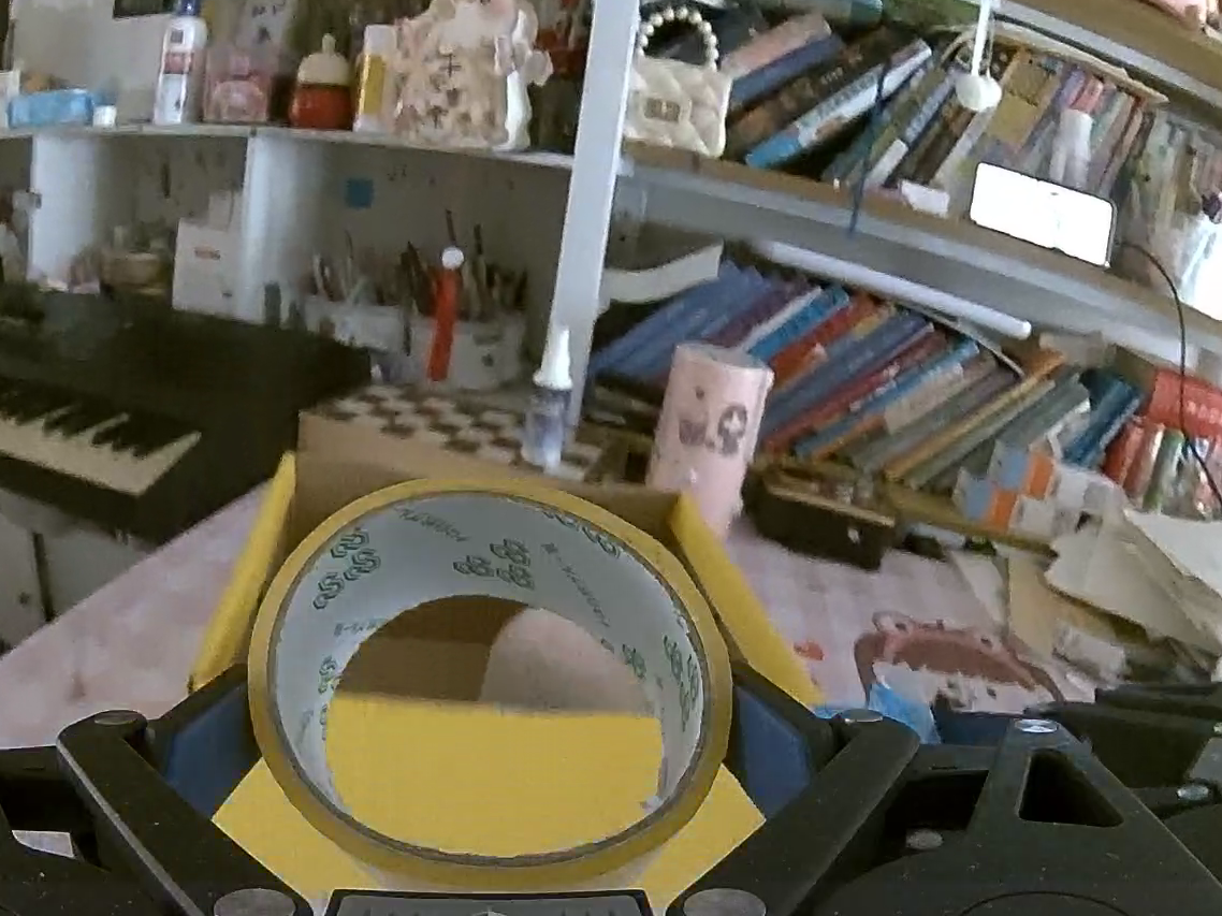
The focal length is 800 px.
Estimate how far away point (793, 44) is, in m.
0.674
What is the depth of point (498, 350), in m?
0.989
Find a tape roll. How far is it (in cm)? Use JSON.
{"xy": [409, 546], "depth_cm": 16.3}
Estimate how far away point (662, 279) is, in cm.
77.6
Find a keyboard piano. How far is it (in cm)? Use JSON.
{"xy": [134, 415], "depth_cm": 73.9}
